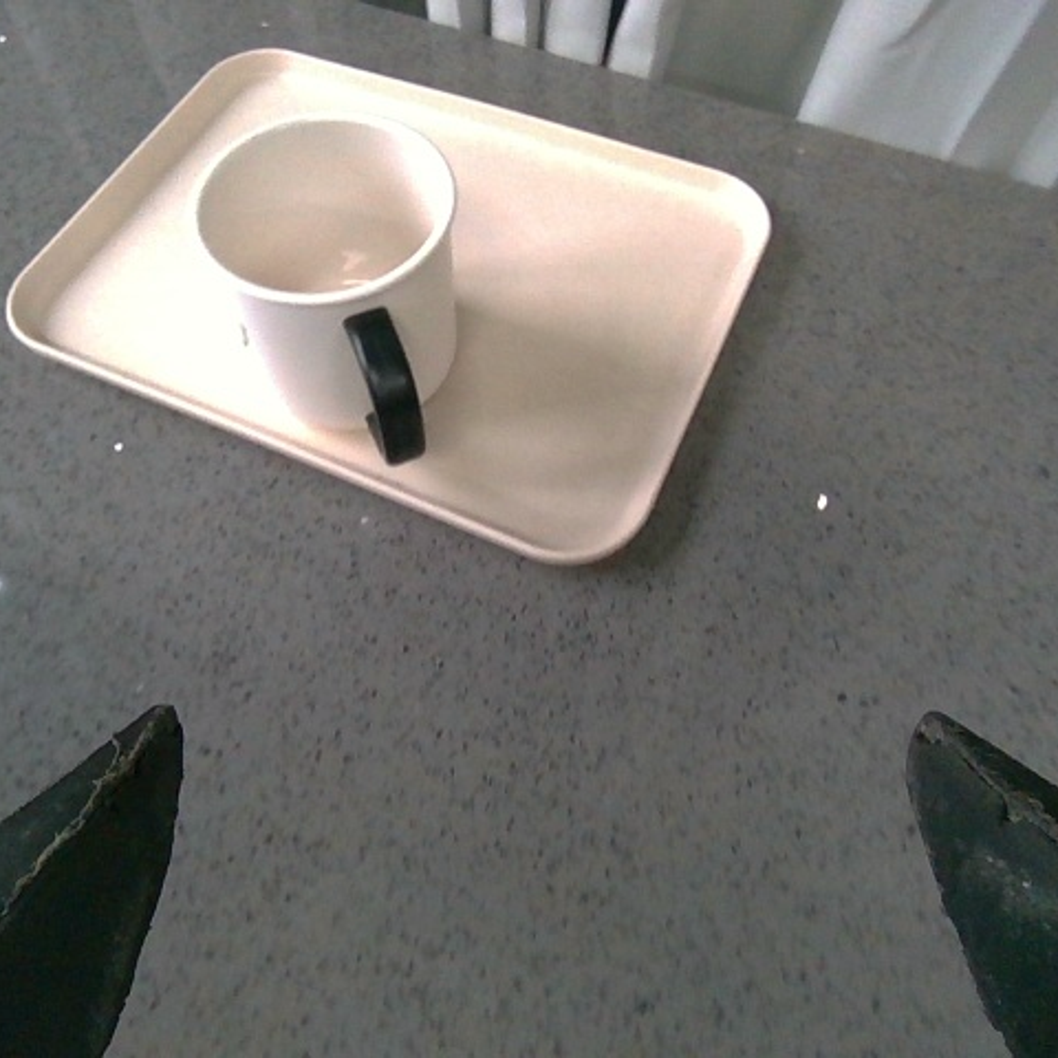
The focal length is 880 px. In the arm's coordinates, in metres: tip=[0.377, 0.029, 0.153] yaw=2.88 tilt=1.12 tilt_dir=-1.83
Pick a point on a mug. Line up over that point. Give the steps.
Mug: pixel (325, 214)
Where the gripper would land: (493, 981)
Error right in the image ≈ -0.073 m
Error up in the image ≈ 0.277 m
Image right, in the arm's axes = (cos(yaw), sin(yaw)) = (cos(2.88), sin(2.88)) = (-0.966, 0.259)
Image up, in the arm's axes = (-sin(yaw), cos(yaw)) = (-0.259, -0.966)
Move = error right × image right + error up × image up = -0.073 × (-0.966, 0.259) + 0.277 × (-0.259, -0.966) = (-0.001, -0.286) m
Goal = tip + move = (0.377, 0.029) + (-0.001, -0.286) = (0.376, -0.257) m
Length of the move = √((-0.001)² + (-0.286)²) = 0.286 m
Already lined up (within 0.02 m)? 0.286 ≥ 0.02, so no
